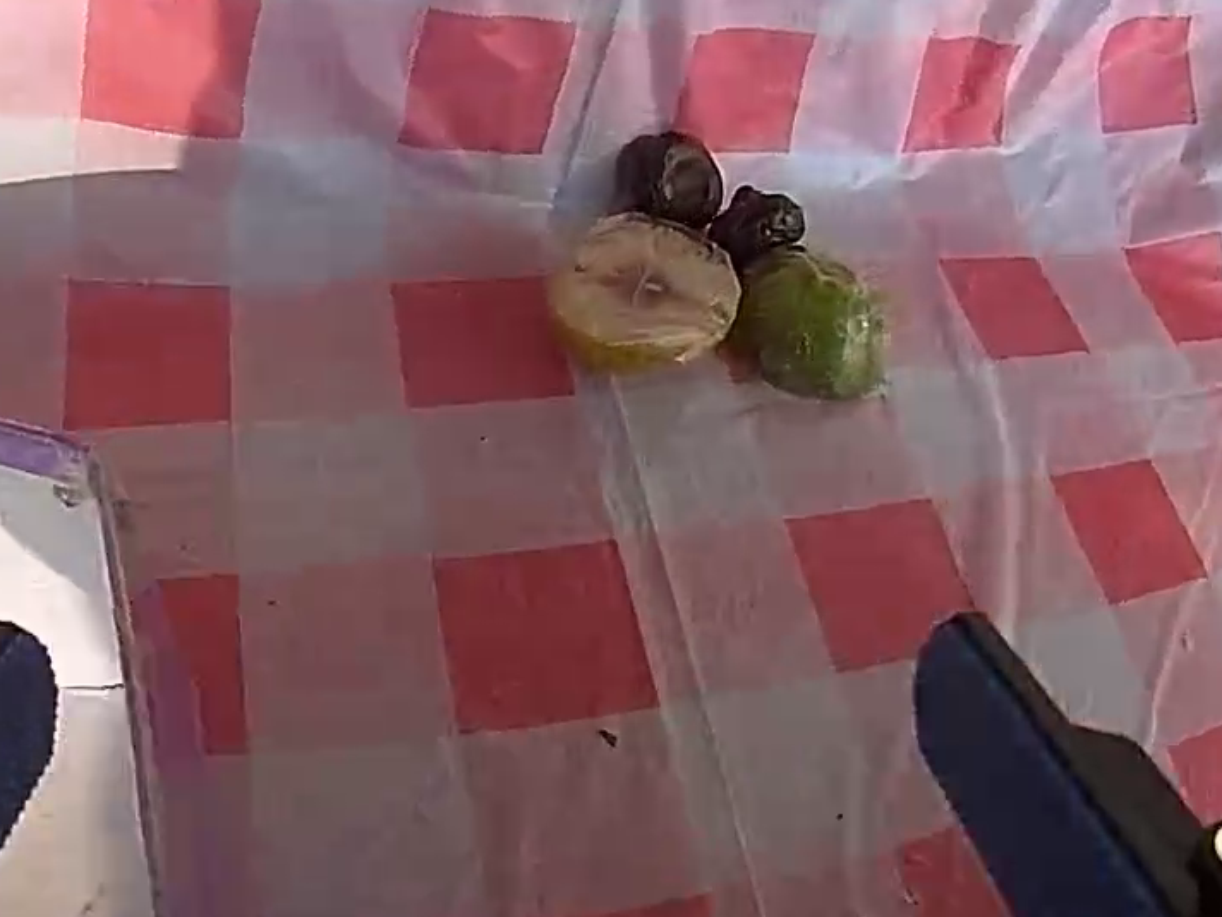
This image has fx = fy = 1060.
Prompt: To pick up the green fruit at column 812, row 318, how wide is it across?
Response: About 5.3 centimetres across.

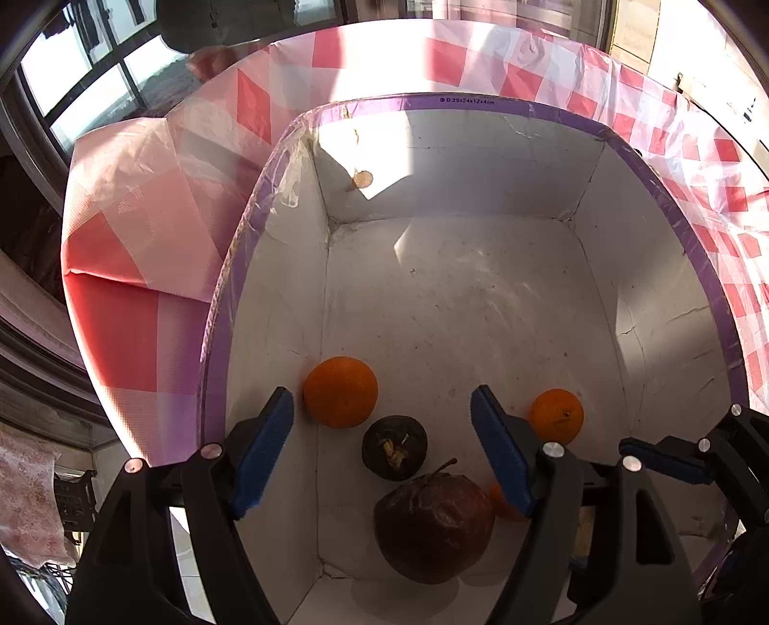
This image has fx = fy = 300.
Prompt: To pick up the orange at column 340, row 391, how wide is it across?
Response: About 4.4 centimetres across.

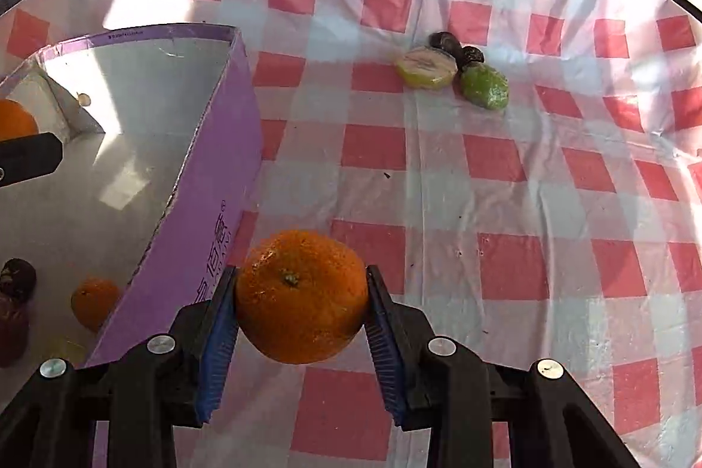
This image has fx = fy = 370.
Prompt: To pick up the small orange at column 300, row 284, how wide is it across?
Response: About 3.8 centimetres across.

